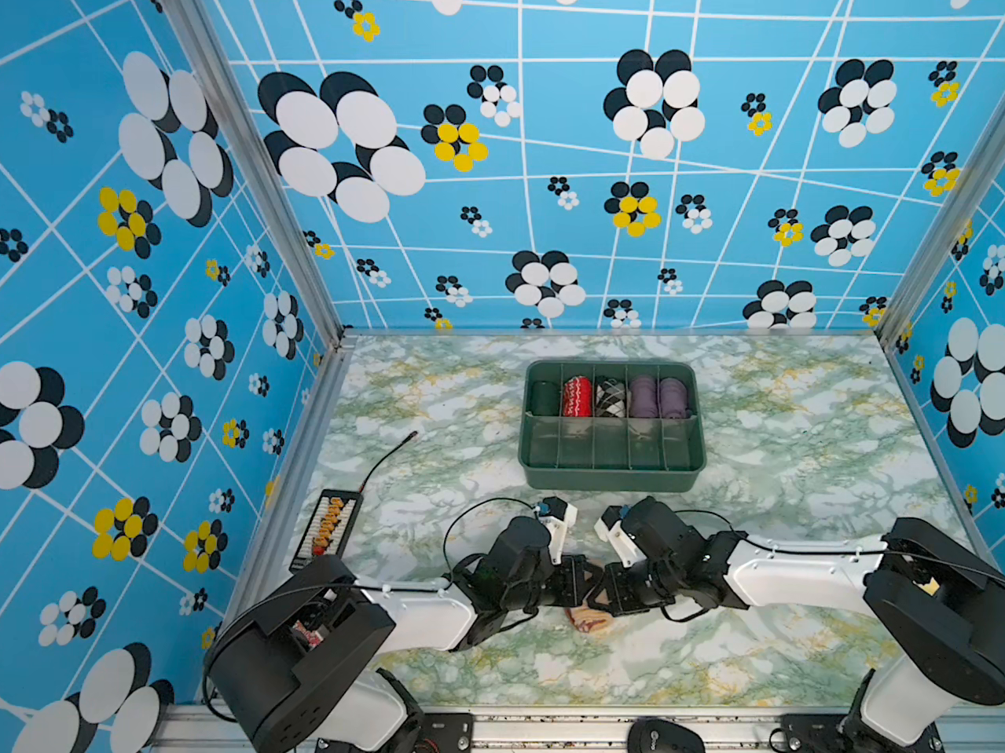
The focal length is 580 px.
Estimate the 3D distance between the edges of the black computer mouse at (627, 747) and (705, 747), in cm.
9.9
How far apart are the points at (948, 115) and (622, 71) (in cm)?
51.8
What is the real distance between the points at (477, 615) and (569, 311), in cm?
72.1
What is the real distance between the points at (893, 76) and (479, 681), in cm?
107.2
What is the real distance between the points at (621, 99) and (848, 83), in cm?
34.5
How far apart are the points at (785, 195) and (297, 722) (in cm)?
101.8
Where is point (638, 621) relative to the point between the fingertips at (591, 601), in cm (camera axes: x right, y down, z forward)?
7.0, 3.0, 0.2
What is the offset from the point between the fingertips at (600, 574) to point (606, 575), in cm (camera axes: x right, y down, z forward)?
0.3, -3.0, -9.4
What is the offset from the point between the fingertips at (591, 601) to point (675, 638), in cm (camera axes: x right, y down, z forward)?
12.1, 4.8, -1.4
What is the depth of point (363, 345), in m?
1.207
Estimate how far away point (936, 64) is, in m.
0.856
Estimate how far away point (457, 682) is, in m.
0.804
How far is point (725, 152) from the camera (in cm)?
96.7
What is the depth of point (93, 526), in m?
0.658
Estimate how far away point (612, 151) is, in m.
0.960
